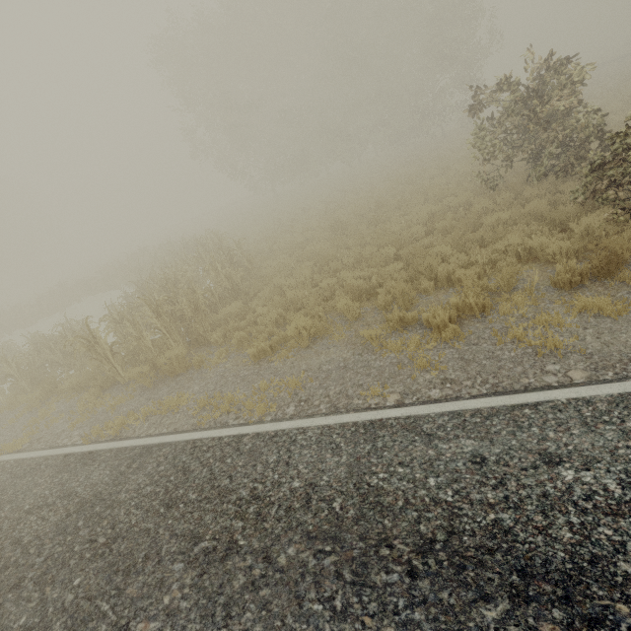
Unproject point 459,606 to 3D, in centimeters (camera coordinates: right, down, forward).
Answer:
(111, 223, 242)

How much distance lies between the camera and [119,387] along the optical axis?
853 centimetres

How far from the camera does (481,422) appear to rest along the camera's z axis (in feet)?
12.3

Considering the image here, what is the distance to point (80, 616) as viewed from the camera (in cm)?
336

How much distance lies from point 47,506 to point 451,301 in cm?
773

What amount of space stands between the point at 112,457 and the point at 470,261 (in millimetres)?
8648

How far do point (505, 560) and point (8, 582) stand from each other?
588 centimetres

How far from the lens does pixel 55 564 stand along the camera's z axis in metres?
4.05

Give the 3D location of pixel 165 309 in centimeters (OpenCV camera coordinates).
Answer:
(-413, -18, 867)

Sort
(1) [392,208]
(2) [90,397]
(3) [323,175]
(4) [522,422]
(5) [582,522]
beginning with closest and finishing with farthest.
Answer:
(5) [582,522] → (4) [522,422] → (2) [90,397] → (1) [392,208] → (3) [323,175]

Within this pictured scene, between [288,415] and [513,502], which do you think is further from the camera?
[288,415]

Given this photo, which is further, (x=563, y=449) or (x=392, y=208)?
(x=392, y=208)

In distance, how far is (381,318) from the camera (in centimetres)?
688

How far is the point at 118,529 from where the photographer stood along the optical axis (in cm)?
419

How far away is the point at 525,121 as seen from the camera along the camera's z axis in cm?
914

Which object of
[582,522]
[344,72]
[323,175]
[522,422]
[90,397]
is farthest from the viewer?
[323,175]

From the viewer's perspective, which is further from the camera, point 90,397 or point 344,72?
point 344,72

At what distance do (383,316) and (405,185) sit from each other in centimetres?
1211

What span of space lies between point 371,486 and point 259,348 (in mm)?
4227

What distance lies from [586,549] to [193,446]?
4955 mm

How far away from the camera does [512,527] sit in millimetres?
2738

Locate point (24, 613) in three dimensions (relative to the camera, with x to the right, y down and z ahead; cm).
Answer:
(-333, 341, 361)
